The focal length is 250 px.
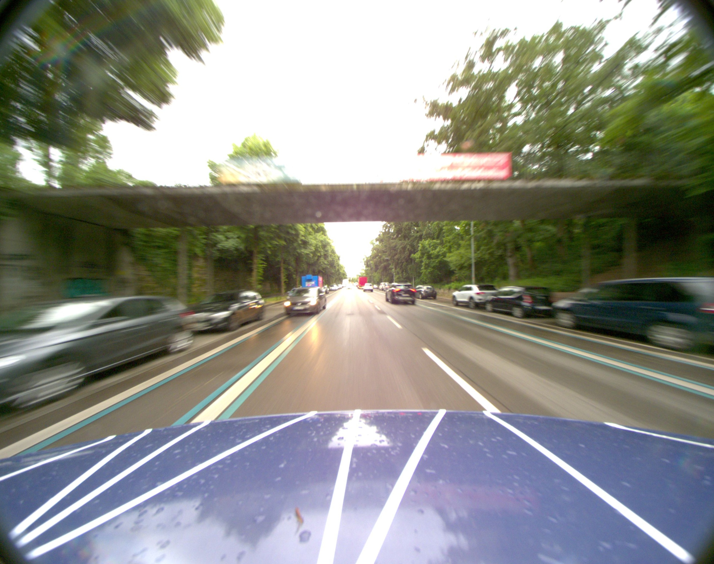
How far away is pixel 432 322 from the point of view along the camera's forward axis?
1068cm

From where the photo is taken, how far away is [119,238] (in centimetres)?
1342

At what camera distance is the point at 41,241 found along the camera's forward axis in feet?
32.9

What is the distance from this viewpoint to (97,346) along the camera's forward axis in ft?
13.5

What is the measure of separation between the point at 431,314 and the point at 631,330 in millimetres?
7597

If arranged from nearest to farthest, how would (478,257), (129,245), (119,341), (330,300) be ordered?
(119,341), (129,245), (478,257), (330,300)

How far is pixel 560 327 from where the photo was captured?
905cm

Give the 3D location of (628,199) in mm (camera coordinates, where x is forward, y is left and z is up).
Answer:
(10226, -11027, 3472)

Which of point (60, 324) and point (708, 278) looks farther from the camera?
point (708, 278)

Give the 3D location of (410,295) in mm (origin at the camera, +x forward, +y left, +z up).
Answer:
(17334, -3601, -705)

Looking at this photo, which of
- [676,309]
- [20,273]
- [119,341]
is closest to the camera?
[119,341]

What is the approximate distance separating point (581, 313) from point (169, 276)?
2257cm

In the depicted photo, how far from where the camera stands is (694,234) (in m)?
13.6

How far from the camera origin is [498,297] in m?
13.1

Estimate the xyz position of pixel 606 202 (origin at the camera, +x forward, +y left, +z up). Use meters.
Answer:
(10.37, -10.26, 3.41)

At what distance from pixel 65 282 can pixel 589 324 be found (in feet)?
65.4

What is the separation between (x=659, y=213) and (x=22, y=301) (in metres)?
27.6

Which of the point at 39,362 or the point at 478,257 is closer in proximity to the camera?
the point at 39,362

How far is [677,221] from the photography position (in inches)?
587

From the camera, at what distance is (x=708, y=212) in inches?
471

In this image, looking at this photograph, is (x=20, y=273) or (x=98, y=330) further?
(x=20, y=273)

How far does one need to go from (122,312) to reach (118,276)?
38.3 ft

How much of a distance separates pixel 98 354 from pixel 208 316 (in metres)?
4.10
